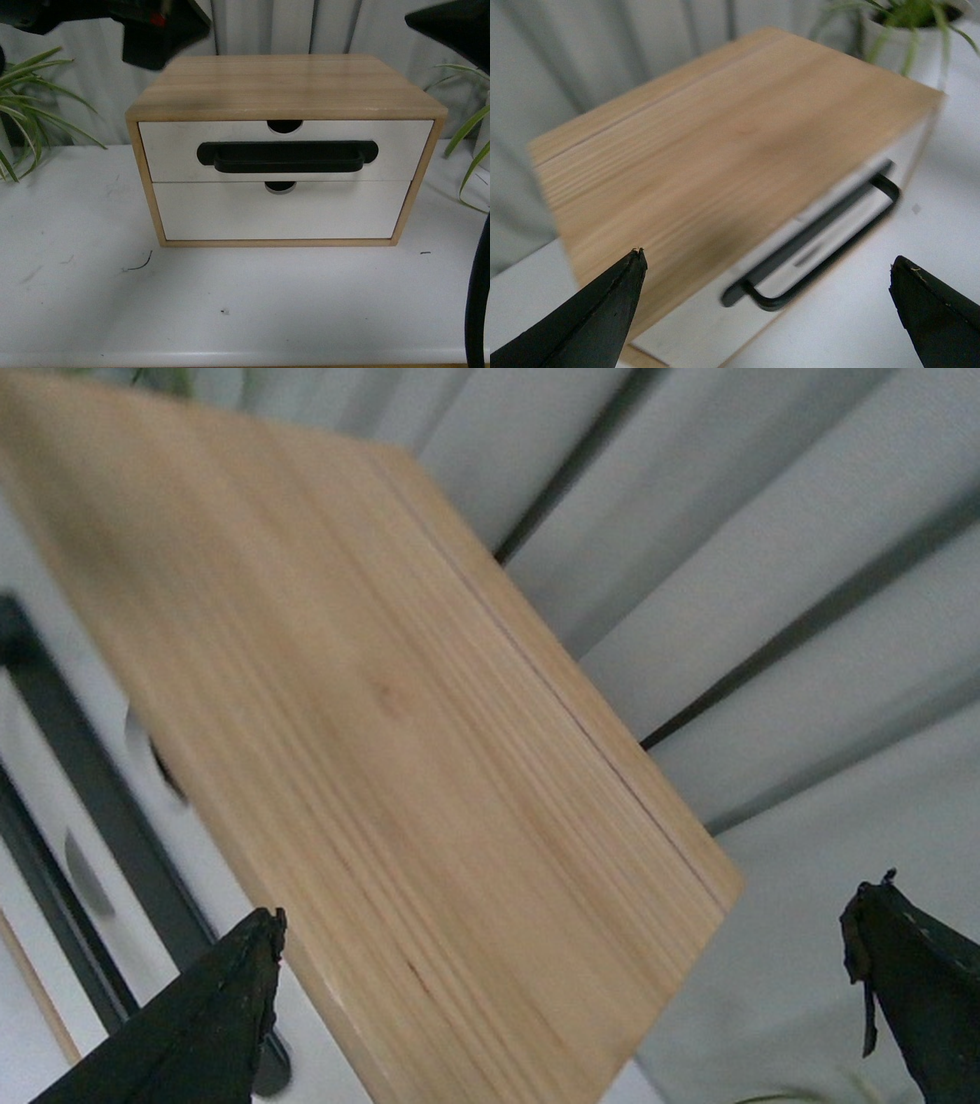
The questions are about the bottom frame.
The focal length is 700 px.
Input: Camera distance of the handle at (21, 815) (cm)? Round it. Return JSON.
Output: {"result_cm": 23}
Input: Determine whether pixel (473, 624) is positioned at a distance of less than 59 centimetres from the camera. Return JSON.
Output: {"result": true}
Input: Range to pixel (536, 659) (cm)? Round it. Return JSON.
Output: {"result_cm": 40}
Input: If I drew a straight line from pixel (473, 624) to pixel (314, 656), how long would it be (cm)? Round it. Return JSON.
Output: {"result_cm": 12}
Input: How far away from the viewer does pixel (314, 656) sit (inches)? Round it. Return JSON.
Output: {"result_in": 11}
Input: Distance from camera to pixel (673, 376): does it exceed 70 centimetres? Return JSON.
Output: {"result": false}
